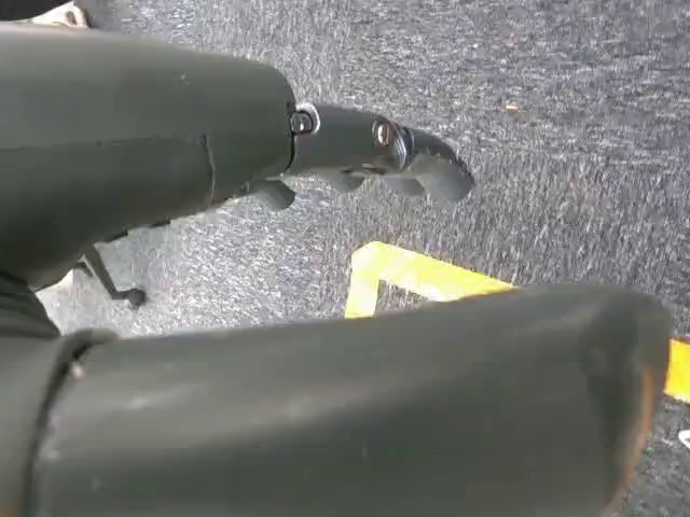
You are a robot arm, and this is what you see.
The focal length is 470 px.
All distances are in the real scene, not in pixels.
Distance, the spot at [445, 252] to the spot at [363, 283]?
5.5in
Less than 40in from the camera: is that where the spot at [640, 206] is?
yes
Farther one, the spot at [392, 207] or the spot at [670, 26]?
the spot at [392, 207]
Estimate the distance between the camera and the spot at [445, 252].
23.6in
